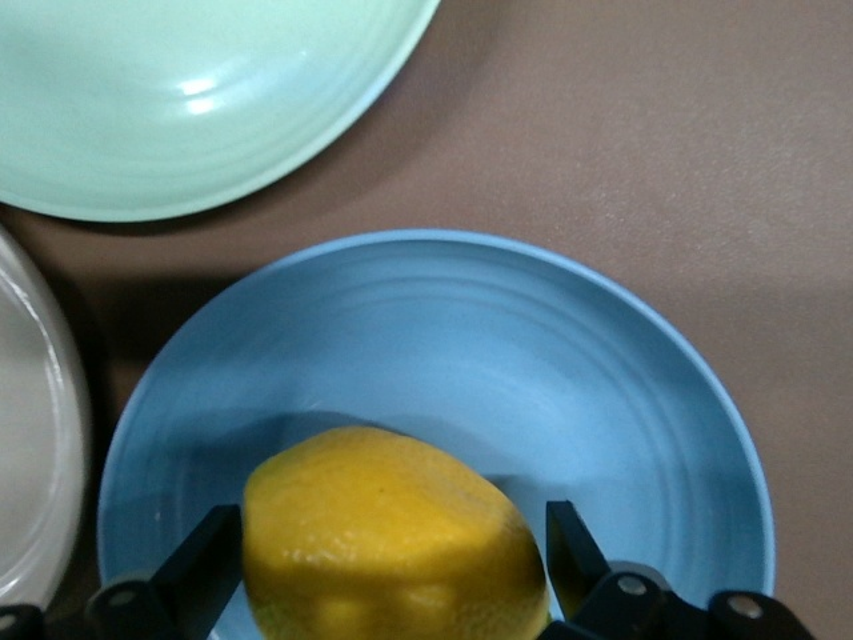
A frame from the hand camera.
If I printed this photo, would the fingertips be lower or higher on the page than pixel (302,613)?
Higher.
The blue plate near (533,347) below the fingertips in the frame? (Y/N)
N.
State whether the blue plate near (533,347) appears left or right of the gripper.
Right.
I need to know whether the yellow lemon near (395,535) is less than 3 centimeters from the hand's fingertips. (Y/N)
N
